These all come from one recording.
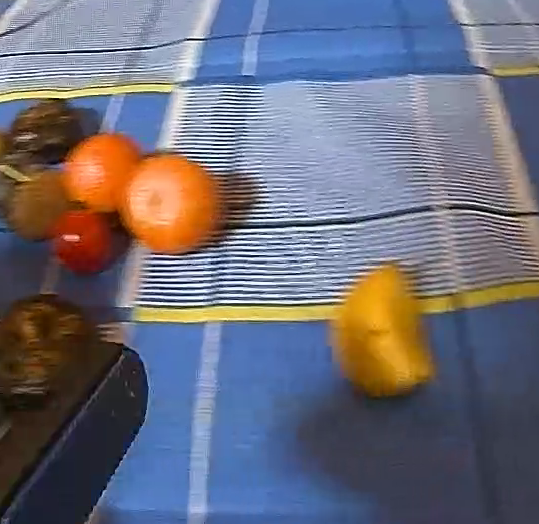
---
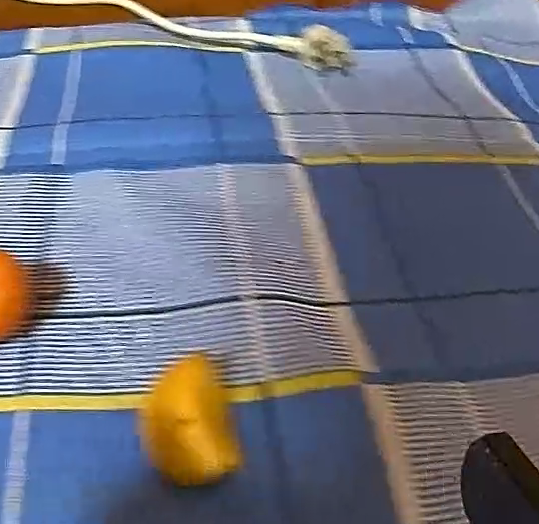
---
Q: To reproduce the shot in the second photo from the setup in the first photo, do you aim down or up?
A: up
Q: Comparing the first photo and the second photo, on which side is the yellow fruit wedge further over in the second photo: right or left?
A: left
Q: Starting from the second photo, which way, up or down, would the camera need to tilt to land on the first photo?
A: down
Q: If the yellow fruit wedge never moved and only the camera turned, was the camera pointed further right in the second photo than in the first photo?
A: yes
